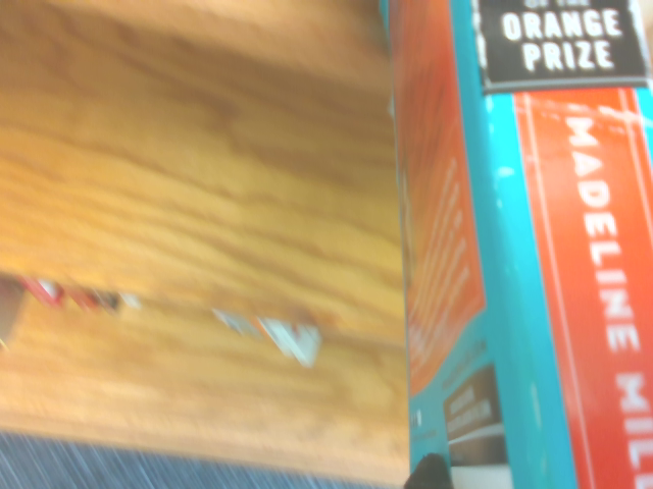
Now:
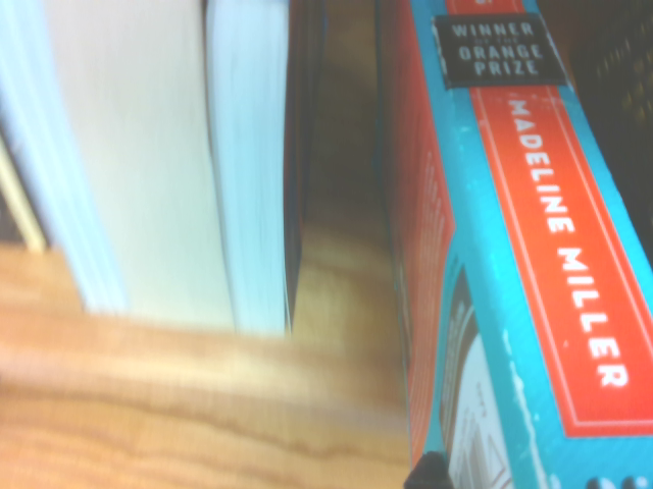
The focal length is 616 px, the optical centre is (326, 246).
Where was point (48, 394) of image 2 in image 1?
out of view
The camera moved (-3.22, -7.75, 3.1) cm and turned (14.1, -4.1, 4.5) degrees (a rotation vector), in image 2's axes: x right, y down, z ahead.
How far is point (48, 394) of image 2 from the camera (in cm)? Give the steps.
Same point in image 1: out of view, so can't triangulate
Depth by eye ≈ 21.6 cm
